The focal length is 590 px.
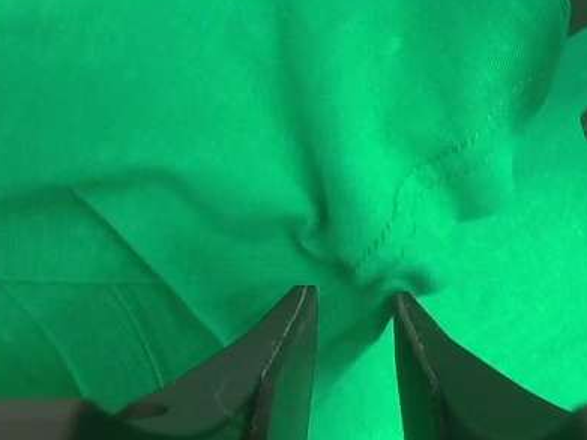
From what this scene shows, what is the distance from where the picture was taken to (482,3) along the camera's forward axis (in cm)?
13.1

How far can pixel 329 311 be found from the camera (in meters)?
0.161

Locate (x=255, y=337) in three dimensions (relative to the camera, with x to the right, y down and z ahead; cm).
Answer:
(-0.7, 2.1, 10.8)

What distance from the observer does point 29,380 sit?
158 mm

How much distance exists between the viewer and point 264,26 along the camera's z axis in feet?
0.448

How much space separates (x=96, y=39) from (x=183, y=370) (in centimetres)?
9.0

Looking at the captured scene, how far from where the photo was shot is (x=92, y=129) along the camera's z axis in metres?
0.130

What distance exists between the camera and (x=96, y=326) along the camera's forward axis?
0.160 meters

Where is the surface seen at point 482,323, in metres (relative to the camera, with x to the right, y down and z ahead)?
(0.067, 0.037, 0.202)

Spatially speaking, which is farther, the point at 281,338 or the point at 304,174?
the point at 304,174

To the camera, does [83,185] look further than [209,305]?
No

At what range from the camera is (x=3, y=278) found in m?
0.149

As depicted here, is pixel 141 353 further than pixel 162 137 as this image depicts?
Yes

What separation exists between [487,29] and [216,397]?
100 millimetres

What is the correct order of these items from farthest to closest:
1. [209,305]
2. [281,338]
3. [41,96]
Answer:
[209,305]
[41,96]
[281,338]

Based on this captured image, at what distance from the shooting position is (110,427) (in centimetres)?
3.9

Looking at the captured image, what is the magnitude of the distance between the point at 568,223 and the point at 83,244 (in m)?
0.158

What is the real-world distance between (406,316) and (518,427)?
8.2cm

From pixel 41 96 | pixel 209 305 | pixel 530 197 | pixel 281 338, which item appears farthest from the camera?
pixel 530 197

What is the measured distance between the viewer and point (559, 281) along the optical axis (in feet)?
0.679

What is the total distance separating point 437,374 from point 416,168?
0.063 m

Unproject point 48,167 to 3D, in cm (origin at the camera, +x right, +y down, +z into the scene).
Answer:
(-5.0, -1.1, 12.7)

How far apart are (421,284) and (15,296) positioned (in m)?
0.105
